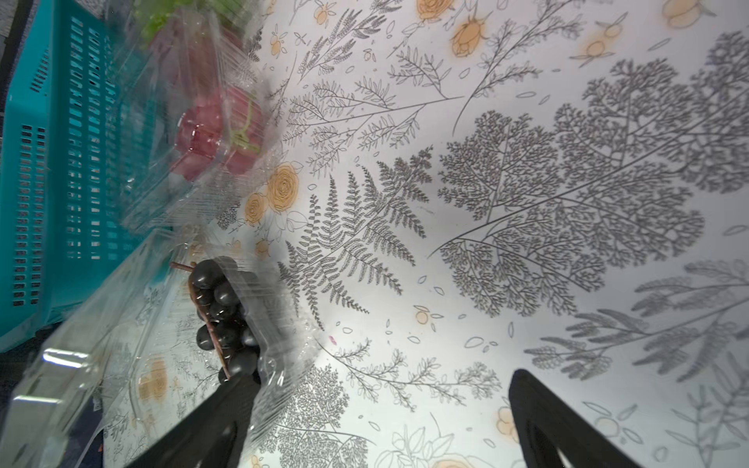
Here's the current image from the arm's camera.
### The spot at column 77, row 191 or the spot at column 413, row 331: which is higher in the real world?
spot at column 77, row 191

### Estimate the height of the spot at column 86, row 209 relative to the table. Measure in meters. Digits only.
0.082

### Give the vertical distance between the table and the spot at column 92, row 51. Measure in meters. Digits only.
0.080

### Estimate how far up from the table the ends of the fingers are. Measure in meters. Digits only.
0.072

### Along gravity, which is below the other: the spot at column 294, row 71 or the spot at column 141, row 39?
spot at column 294, row 71

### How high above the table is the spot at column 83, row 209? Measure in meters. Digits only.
0.084

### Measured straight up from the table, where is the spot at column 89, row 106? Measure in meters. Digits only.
0.081

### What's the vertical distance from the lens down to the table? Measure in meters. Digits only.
0.159

